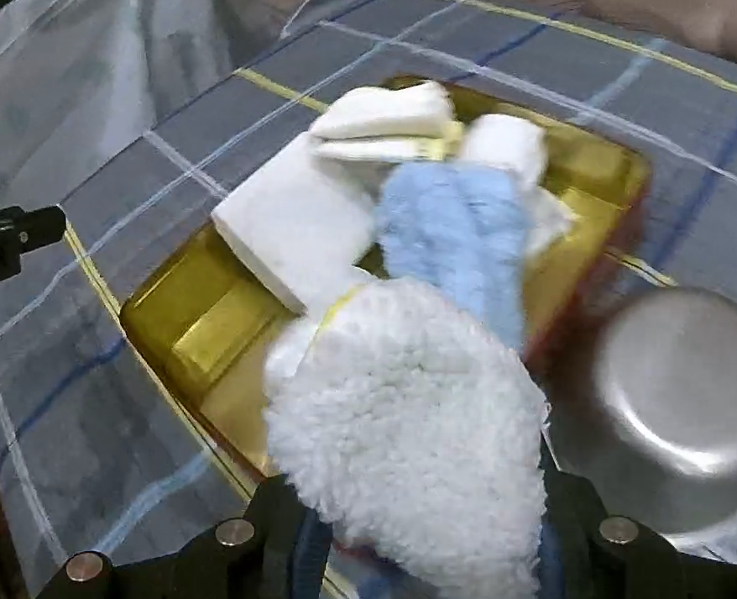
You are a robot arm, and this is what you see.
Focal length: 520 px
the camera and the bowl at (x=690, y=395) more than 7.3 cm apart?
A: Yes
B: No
A
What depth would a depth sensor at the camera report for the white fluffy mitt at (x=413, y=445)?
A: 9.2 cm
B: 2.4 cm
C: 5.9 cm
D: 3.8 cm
A
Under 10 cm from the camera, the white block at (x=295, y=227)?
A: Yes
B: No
B
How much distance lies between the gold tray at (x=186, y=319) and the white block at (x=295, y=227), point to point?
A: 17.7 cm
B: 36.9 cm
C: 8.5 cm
C
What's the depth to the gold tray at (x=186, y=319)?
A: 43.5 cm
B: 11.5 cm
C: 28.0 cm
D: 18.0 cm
C
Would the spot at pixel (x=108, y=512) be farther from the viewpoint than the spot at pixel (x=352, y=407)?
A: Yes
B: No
A
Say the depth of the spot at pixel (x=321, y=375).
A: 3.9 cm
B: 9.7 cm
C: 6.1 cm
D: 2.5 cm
B
